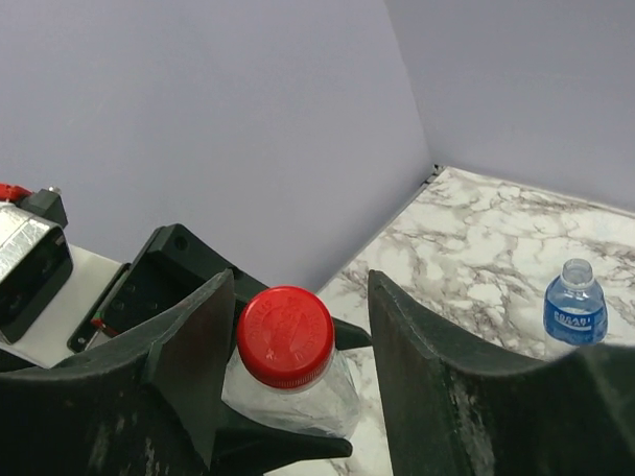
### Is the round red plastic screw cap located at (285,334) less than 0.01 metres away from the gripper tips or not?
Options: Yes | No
No

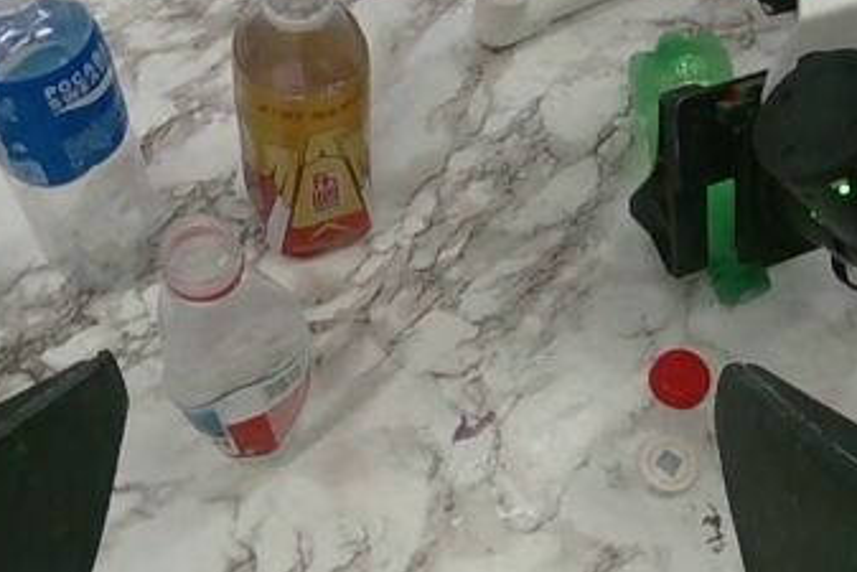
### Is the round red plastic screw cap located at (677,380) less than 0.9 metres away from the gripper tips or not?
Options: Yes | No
Yes

